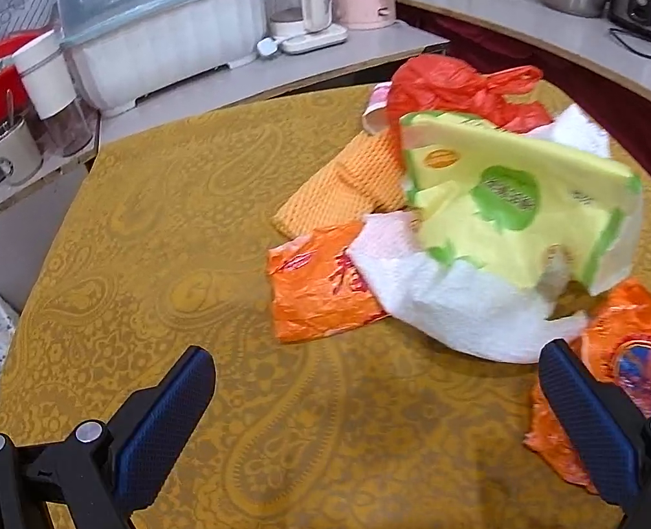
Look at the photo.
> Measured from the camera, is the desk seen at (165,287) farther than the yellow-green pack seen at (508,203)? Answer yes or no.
Yes
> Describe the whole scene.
A two-jawed gripper reaches over a table covered with a mustard-brown patterned cloth. On the right side is a pile of crumpled packaging, a red plastic bag, an orange textured cloth and white tissue-like material. Behind the table are pale counters holding a translucent plastic box, cups and other household items.
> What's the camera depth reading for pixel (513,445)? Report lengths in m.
Approximately 0.199 metres
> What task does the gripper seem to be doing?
Probably clearing clutter off a table
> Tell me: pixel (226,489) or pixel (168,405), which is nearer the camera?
Pixel (168,405)
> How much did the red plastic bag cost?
I can't tell its price from the photo.
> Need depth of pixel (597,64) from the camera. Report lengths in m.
Approximately 0.456 metres
